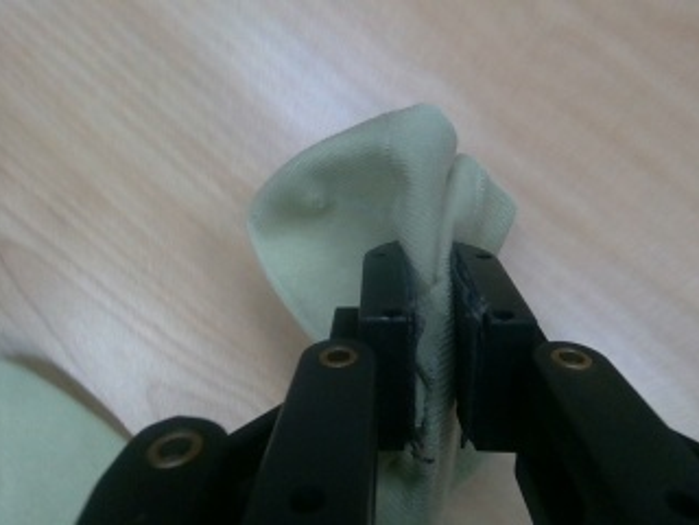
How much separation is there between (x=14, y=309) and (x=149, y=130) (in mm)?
63

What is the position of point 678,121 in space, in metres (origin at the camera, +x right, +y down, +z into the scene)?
(0.118, -0.051, 0.162)

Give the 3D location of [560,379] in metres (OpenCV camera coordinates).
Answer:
(0.029, 0.016, 0.063)

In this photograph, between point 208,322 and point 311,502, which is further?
point 208,322

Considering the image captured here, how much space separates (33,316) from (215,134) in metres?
0.072

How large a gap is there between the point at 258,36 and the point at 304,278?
0.312ft

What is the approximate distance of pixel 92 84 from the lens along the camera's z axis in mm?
152

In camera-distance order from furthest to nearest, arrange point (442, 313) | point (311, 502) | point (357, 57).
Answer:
point (357, 57) → point (442, 313) → point (311, 502)

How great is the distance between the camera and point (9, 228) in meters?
0.140

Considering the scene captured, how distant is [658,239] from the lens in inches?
5.95

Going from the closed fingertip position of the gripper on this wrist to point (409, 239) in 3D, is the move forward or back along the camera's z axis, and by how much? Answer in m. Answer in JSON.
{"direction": "back", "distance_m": 0.020}

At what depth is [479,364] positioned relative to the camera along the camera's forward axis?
0.072m

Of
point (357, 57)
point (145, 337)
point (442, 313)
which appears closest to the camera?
point (442, 313)

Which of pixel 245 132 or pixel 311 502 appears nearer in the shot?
pixel 311 502

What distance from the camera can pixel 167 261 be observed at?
0.140 meters

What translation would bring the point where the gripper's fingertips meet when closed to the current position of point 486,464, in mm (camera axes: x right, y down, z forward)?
(20, 46, 10)

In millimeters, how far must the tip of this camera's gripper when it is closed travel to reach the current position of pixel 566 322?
61

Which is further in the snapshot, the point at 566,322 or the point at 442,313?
the point at 566,322

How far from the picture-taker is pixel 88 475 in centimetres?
12.6

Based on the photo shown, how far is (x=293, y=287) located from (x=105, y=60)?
0.103 m

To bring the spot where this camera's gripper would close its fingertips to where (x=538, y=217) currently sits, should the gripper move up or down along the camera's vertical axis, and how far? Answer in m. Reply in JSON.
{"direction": "up", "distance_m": 0.021}

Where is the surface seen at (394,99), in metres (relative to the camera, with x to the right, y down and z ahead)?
(0.015, -0.054, 0.157)

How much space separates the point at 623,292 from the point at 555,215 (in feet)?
0.106

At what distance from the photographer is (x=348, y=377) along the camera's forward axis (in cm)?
6.5

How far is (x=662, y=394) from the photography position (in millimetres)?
139

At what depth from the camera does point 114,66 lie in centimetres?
15.4

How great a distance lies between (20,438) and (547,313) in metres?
0.149
